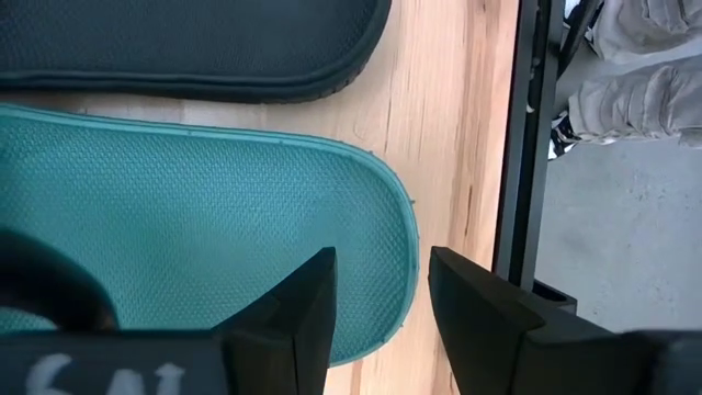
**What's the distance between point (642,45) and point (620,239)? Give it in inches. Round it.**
22in

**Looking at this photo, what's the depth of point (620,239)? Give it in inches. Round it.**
42in

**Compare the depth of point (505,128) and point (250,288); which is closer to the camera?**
Point (250,288)

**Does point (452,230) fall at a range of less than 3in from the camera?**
No

